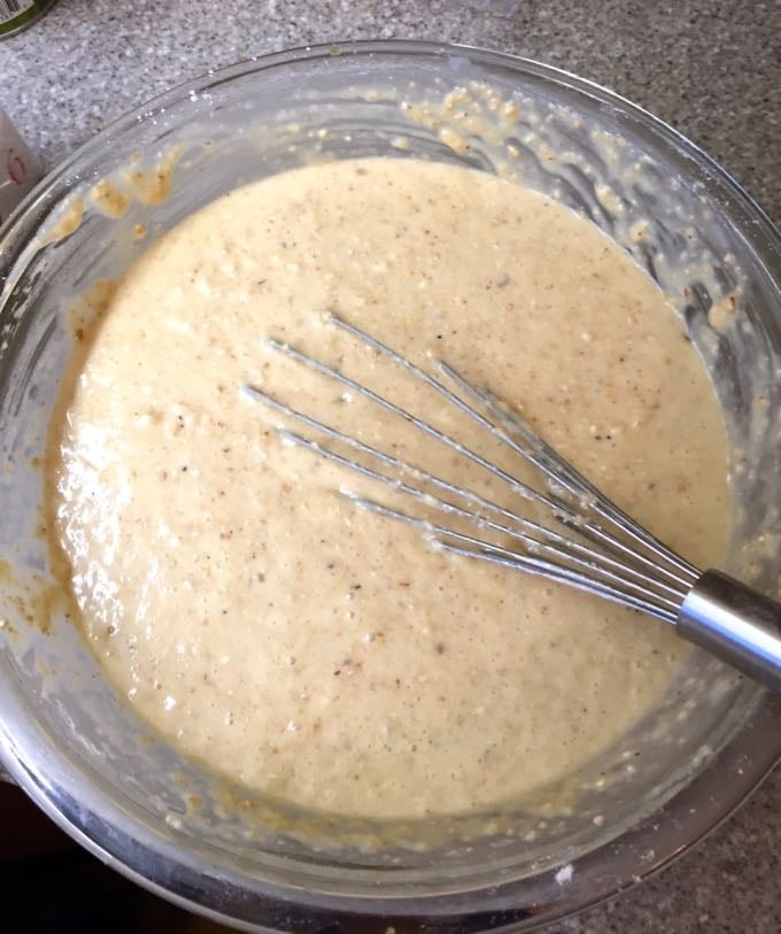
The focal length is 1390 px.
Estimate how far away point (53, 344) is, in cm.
40.9
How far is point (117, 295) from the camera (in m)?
0.422
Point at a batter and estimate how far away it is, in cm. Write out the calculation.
Position in the image: (339, 581)
Edge pixels: (275, 793), (472, 172)
Size in pixels = √((472 − 275)² + (793 − 172)²) = 651 px
True size ≈ 18.5 cm
Depth = focal length × true size ÷ size in pixels = 1390 × 18.5 ÷ 651 = 39.5 cm
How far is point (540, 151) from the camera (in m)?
0.416
